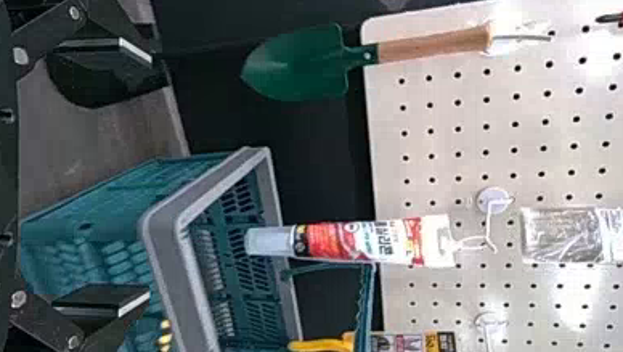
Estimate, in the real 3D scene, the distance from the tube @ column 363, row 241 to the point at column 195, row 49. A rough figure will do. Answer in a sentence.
As the crow flies, the tube @ column 363, row 241 to the point at column 195, row 49 is 30cm.
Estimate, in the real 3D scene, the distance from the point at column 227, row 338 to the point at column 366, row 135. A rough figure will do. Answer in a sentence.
As the crow flies, the point at column 227, row 338 to the point at column 366, row 135 is 36cm.
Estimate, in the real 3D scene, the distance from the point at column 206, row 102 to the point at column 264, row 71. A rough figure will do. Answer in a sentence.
As the crow flies, the point at column 206, row 102 to the point at column 264, row 71 is 19cm.
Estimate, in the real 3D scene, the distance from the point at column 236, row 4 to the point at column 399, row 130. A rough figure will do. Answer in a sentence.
As the crow flies, the point at column 236, row 4 to the point at column 399, row 130 is 26cm.
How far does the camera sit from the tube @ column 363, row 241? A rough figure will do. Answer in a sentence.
In this image, the depth of the tube @ column 363, row 241 is roughly 35cm.
